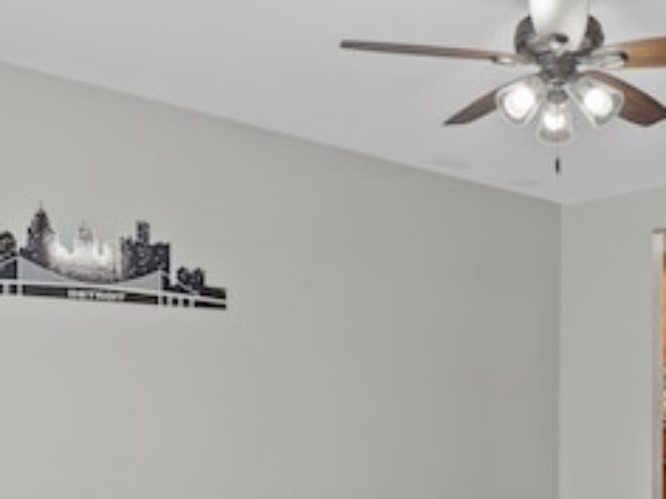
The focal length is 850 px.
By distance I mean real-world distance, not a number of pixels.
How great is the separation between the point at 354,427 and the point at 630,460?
6.41ft

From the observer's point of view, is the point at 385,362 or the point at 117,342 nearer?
the point at 117,342

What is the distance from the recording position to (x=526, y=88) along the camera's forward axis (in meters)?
2.97

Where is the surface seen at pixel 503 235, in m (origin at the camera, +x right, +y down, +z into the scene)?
(1.17, -0.09, 5.77)

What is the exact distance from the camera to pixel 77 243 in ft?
13.8

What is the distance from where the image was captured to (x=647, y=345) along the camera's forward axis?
212 inches

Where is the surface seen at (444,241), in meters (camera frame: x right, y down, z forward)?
(0.72, -0.05, 5.45)

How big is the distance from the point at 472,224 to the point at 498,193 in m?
0.33

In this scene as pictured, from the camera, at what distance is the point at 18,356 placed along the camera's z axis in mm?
3992

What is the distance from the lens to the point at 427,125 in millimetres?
4558

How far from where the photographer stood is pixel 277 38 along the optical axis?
11.9 ft

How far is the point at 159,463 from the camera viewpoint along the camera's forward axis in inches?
167

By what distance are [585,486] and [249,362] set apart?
8.62 feet

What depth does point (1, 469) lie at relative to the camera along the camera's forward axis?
388cm

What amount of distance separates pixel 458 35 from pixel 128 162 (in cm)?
177

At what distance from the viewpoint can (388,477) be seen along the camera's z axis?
16.4 feet

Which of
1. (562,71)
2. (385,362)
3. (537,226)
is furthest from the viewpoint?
(537,226)

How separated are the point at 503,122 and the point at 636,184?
1525 millimetres

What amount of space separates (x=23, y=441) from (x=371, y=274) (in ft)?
6.67

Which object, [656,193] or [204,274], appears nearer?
[204,274]

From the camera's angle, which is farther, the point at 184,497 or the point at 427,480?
the point at 427,480

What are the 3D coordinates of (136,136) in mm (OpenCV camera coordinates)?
(-866, -491, 4431)

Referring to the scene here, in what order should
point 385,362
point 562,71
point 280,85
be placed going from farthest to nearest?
1. point 385,362
2. point 280,85
3. point 562,71
